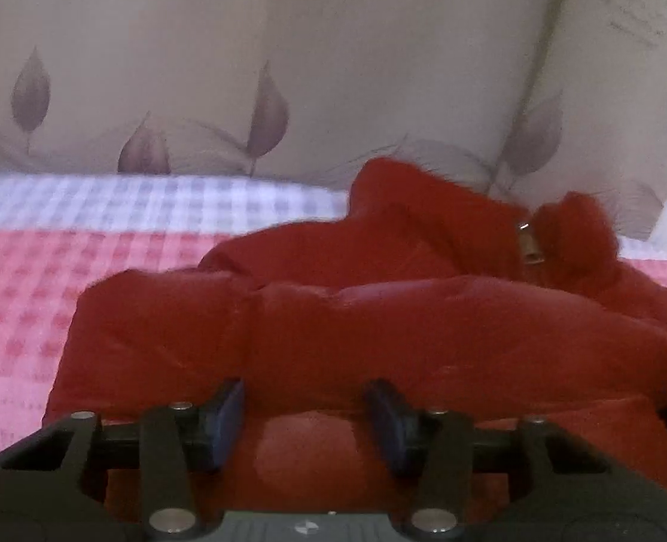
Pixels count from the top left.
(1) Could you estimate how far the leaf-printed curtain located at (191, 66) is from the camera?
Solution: 36.8 centimeters
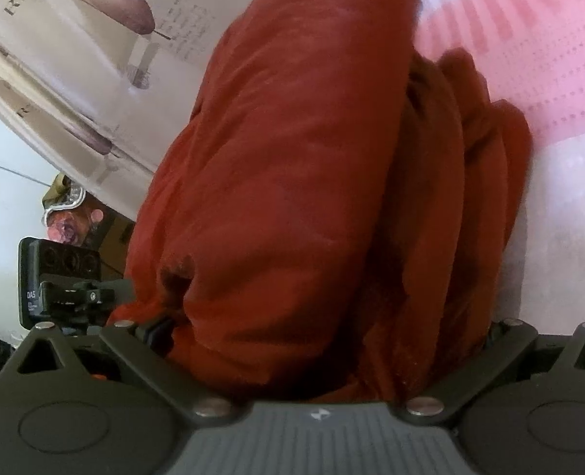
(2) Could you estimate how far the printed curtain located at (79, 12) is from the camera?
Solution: 59.2 centimeters
